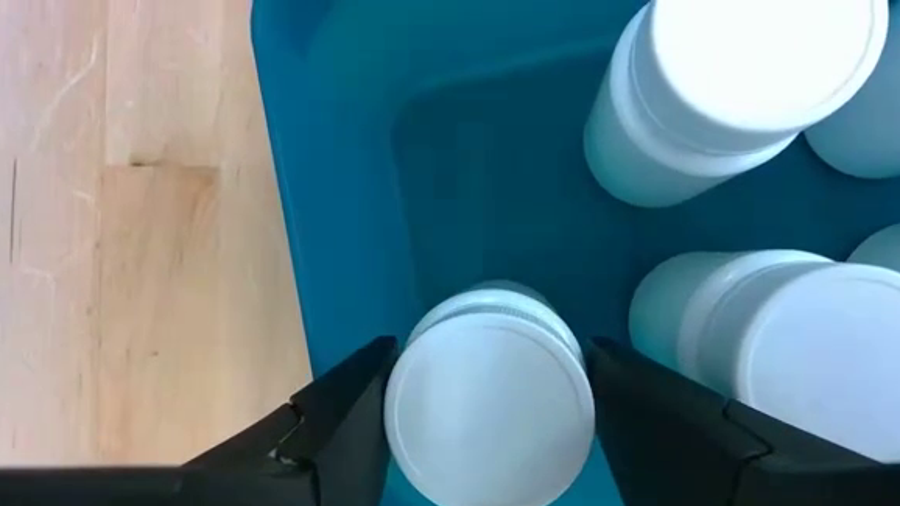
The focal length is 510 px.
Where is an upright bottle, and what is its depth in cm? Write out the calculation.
Position in the image: (489, 408)
Edge pixels: (386, 428), (587, 380)
Apparent size = √((587 − 386)² + (428 − 380)²) = 207 px
True size ≈ 3.4 cm
Depth = focal length × true size ÷ apparent size = 510 × 3.4 ÷ 207 = 8.4 cm
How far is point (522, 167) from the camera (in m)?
0.156
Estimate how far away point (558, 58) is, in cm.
15.5
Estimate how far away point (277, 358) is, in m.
0.168
